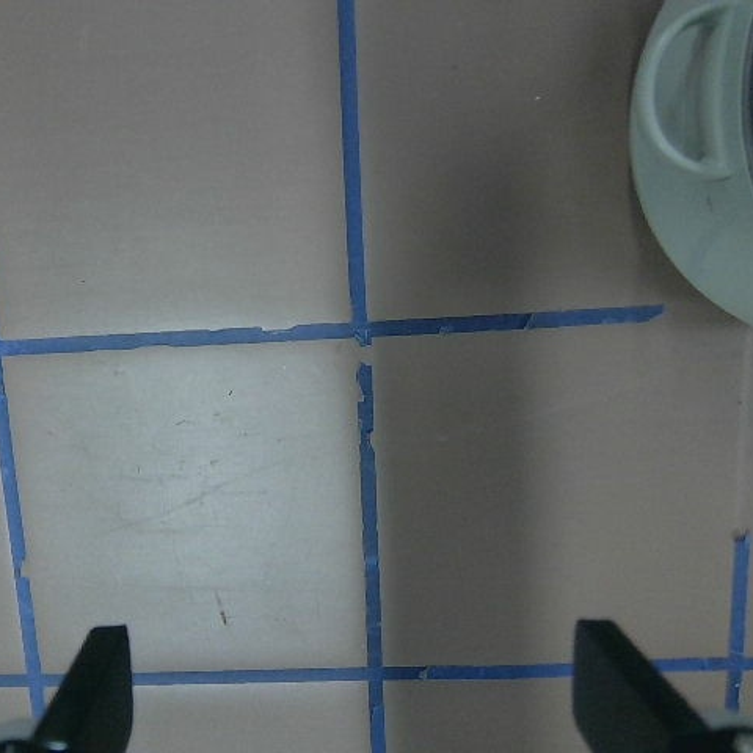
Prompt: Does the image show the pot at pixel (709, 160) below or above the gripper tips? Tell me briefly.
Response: The pot at pixel (709, 160) appears above the gripper tips in the image.

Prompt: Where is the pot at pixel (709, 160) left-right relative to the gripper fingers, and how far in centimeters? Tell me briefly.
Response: 17.2 cm right.

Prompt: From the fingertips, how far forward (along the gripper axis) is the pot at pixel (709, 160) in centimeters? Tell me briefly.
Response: It's 17.1 cm.

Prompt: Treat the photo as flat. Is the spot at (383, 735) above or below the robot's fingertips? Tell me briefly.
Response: The spot at (383, 735) appears below the robot's fingertips in the photo.

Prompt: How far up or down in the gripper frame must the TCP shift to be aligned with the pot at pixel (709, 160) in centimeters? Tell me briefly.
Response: 13.6 cm up in the tool frame.

